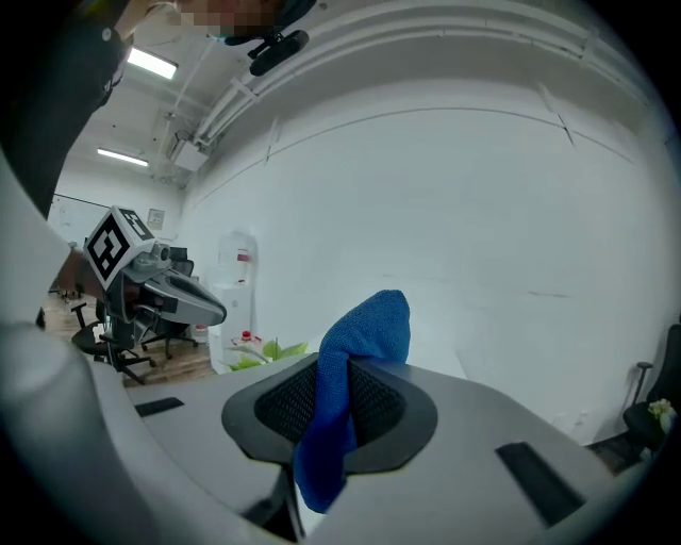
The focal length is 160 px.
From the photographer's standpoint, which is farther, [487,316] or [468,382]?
[487,316]

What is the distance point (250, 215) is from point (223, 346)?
1153 mm

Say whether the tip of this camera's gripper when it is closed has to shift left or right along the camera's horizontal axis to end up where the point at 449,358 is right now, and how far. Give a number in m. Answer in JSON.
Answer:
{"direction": "right", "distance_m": 0.448}

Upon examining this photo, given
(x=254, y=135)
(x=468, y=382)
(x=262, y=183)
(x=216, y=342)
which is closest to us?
(x=468, y=382)

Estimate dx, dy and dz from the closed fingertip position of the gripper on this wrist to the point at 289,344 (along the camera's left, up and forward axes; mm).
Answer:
(346, -457, 942)

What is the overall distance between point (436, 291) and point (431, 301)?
5.4 cm

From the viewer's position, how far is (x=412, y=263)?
2.387ft

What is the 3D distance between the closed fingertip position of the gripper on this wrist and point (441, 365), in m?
0.607

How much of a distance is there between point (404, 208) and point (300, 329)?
951 mm

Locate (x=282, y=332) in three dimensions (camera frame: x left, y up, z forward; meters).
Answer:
(0.418, -0.442, 1.089)

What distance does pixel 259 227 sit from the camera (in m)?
1.273

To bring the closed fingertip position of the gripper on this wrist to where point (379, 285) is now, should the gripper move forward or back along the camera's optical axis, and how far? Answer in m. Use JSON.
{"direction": "forward", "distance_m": 0.692}

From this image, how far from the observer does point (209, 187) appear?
2.050m

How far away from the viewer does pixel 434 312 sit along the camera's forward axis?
26.27 inches

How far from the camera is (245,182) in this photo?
4.811ft

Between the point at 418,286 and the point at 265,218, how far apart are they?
123.4 centimetres

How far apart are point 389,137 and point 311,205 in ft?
2.163

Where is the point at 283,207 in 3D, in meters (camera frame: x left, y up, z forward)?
(0.432, 0.491, 1.144)

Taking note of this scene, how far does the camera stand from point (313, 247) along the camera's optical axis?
995 mm

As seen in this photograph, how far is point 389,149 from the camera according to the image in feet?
2.583

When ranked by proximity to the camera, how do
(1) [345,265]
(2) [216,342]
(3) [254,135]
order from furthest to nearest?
(3) [254,135]
(2) [216,342]
(1) [345,265]

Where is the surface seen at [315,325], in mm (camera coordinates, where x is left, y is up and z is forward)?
(154, -331, 962)

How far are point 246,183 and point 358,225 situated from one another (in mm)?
1415

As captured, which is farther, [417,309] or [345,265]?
[345,265]

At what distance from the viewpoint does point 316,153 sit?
3.388 ft

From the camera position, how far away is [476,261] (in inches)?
23.26

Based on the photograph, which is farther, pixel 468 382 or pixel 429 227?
pixel 429 227
